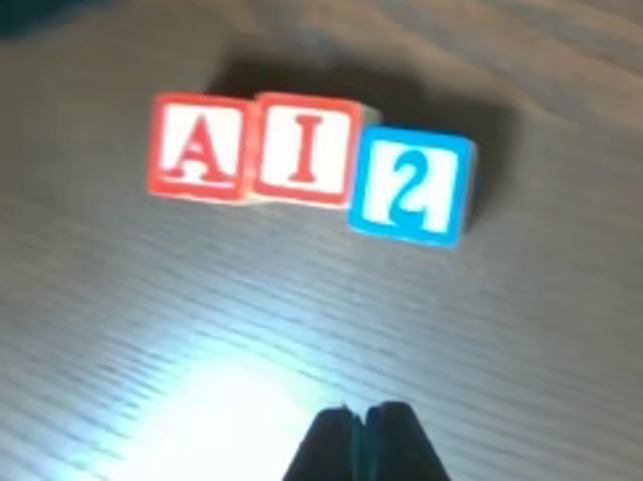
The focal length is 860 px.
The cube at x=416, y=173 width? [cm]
Just about 3.2 centimetres.
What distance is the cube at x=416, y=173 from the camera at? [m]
Close to 0.233 metres.
